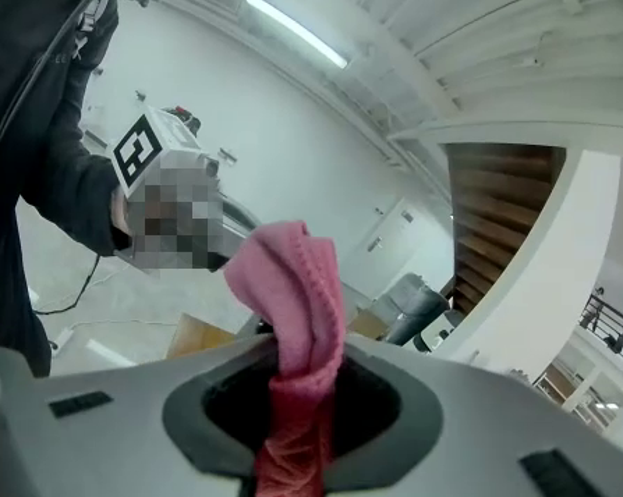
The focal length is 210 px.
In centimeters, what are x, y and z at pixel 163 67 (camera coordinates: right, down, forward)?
(-224.5, -272.6, 211.5)

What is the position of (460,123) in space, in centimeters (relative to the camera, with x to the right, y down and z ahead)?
(130.2, -105.5, 142.6)

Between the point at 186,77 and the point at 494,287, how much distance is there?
4181 millimetres

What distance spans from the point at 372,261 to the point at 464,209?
2.045 m

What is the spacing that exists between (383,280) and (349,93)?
11.404 feet

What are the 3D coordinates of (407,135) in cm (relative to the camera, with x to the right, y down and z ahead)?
(117.9, -134.9, 222.8)

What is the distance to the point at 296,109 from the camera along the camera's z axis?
2748mm

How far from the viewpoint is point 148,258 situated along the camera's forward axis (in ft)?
0.616

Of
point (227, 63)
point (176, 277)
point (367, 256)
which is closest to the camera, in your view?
point (176, 277)

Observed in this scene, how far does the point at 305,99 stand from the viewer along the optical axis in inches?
106.58

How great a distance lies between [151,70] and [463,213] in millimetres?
4933

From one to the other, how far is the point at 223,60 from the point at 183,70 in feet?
2.116

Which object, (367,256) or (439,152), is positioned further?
(367,256)

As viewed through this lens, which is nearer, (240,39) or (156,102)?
(240,39)

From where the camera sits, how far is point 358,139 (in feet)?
10.071

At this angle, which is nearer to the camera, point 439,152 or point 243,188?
point 439,152

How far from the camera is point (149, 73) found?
2.102 m

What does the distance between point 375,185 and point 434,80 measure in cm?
205.6

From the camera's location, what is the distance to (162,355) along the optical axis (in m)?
1.196

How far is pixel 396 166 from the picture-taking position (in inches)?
124.89

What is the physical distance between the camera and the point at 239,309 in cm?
210.8

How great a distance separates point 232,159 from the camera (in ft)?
9.520

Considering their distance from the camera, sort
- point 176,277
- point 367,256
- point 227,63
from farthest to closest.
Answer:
point 367,256
point 227,63
point 176,277
